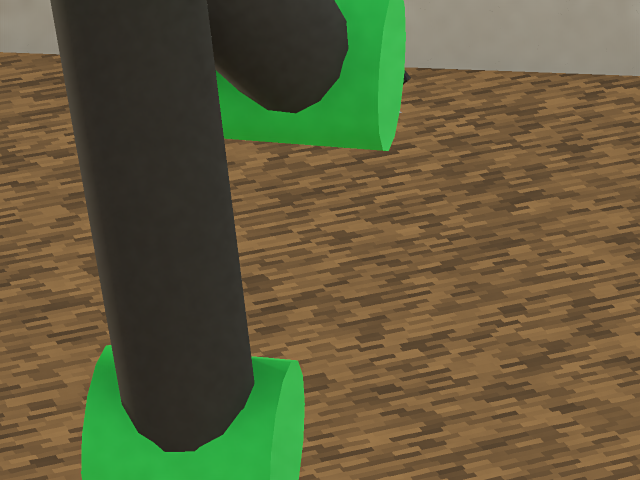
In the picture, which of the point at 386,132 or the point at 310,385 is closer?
the point at 386,132

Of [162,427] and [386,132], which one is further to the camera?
[386,132]

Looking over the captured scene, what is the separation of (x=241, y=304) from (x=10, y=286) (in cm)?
259.6

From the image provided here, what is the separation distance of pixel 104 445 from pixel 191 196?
0.546 feet

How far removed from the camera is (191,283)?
47.51 inches

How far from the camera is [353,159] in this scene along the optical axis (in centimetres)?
418.5

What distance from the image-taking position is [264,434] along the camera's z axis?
127.6 cm

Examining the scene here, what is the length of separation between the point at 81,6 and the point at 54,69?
3422 millimetres

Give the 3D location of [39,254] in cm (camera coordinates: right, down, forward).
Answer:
(-38.6, 2.0, 390.2)

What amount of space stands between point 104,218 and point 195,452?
14.5 cm

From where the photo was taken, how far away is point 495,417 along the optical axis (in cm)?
349.0

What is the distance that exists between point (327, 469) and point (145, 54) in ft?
7.526

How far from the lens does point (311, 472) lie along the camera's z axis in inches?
132.75

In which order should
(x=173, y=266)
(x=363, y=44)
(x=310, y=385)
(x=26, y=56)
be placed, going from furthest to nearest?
1. (x=26, y=56)
2. (x=310, y=385)
3. (x=363, y=44)
4. (x=173, y=266)

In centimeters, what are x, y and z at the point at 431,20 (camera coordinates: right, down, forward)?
(17.6, -34.6, 446.5)

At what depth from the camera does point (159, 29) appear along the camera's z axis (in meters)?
1.106

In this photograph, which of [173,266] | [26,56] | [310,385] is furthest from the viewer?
[26,56]

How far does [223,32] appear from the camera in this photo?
1211 millimetres

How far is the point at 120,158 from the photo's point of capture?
3.780 feet

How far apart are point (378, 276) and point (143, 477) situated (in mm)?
2556

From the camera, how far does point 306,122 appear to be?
135.5 centimetres

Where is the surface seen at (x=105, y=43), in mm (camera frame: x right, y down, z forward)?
(-84, -77, 1108)
